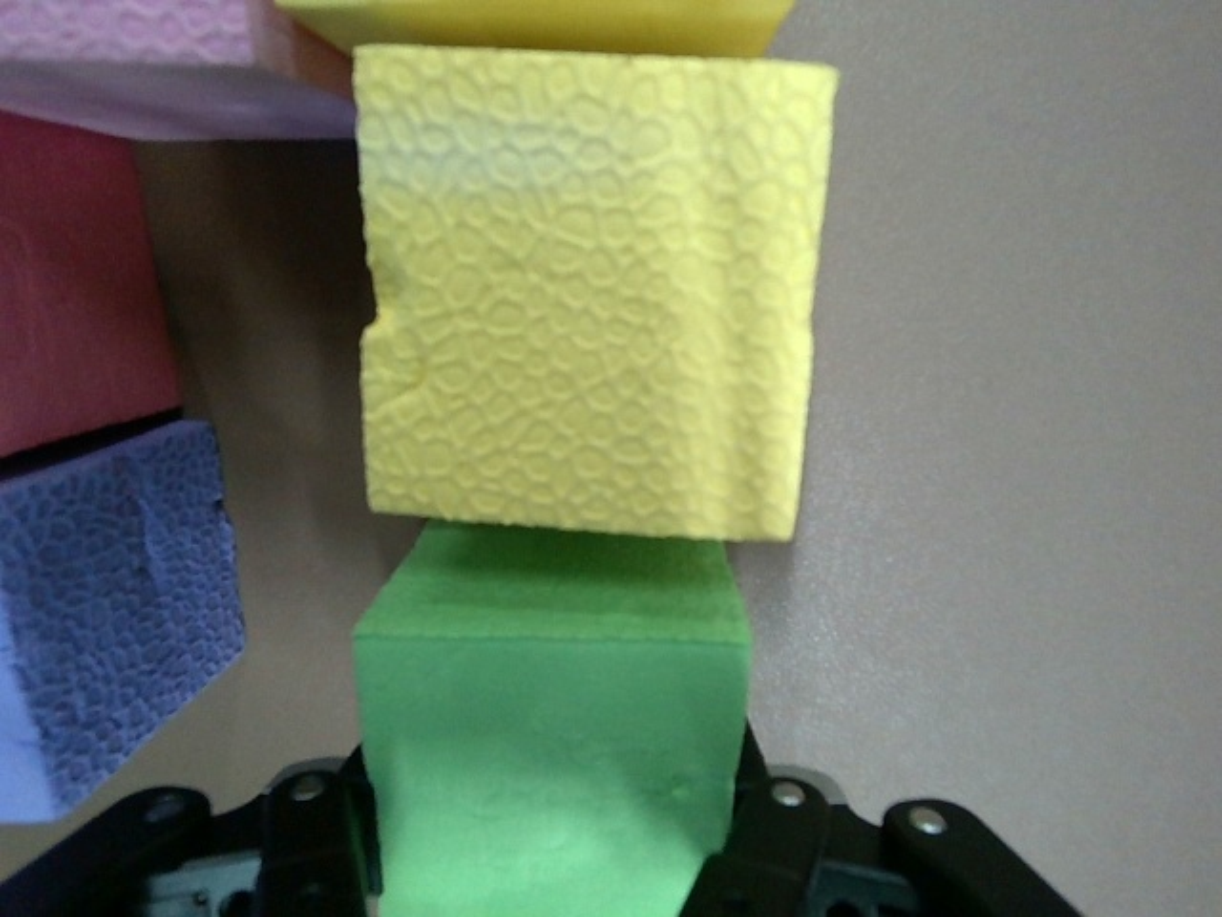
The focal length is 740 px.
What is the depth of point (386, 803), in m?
0.117
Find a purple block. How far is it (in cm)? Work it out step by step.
Position in the image: (107, 612)
Endpoints: (122, 440), (122, 765)
Apparent span = 765 - 440 = 325 px
Actual span ≈ 6.2 cm
Depth = focal length · actual span / apparent span = 740 · 6.2 / 325 = 14.1 cm
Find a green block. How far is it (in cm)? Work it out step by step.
Position in the image: (548, 717)
Endpoints: (359, 720), (745, 720)
Apparent span = 745 - 359 = 386 px
Actual span ≈ 5.9 cm
Depth = focal length · actual span / apparent span = 740 · 5.9 / 386 = 11.3 cm
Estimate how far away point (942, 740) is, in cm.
17.3
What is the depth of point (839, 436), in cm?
15.6
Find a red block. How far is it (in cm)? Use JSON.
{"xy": [79, 287], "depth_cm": 13.3}
